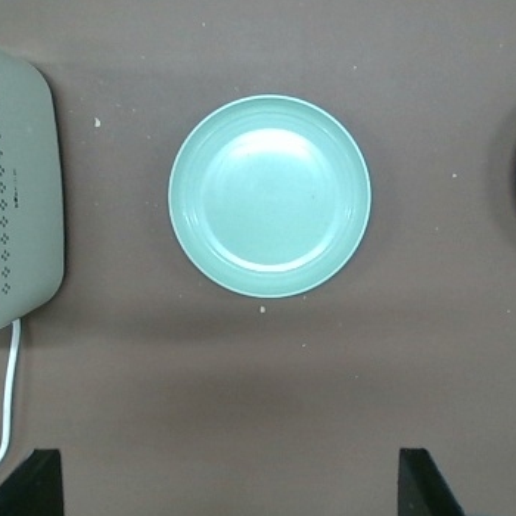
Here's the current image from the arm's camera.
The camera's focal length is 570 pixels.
Say whether the mint-green plate at (267, 195) is less than 200 mm from the pincer tips. True or false?
=> False
